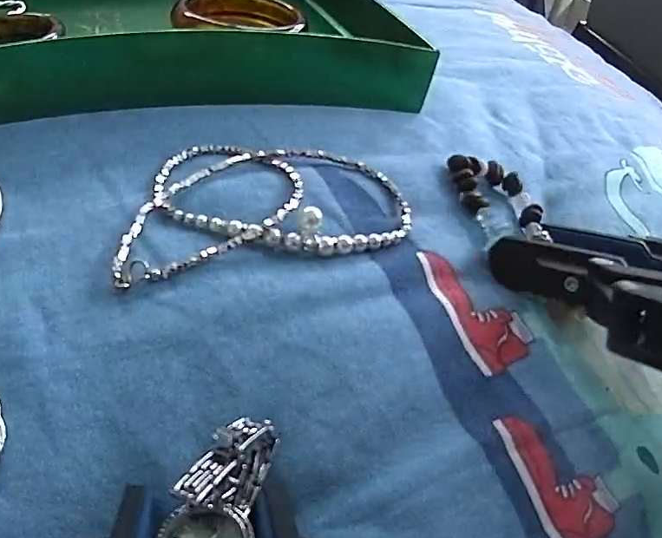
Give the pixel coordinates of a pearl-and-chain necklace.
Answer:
(266, 219)

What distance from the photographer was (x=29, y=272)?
0.454 feet

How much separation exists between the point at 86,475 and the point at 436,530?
0.288 feet

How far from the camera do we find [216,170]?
182 millimetres

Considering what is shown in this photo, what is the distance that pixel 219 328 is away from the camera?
0.463 feet

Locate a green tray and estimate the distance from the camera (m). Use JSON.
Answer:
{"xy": [127, 75], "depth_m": 0.193}

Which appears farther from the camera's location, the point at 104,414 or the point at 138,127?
the point at 138,127

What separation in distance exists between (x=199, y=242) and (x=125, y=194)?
1.31 inches

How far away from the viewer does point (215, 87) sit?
0.211 meters

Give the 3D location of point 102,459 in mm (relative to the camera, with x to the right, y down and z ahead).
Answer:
(-53, 44, 111)

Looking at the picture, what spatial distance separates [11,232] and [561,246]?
0.588ft

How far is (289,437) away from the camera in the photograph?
0.417ft

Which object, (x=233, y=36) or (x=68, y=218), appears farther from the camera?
(x=233, y=36)

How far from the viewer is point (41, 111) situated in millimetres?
188

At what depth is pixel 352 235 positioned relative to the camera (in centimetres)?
17.8

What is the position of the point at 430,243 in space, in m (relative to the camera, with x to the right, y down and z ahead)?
(0.035, -0.010, 0.187)

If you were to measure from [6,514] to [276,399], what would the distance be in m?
0.073

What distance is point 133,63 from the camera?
0.190 metres

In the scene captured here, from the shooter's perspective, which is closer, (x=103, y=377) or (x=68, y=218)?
(x=103, y=377)
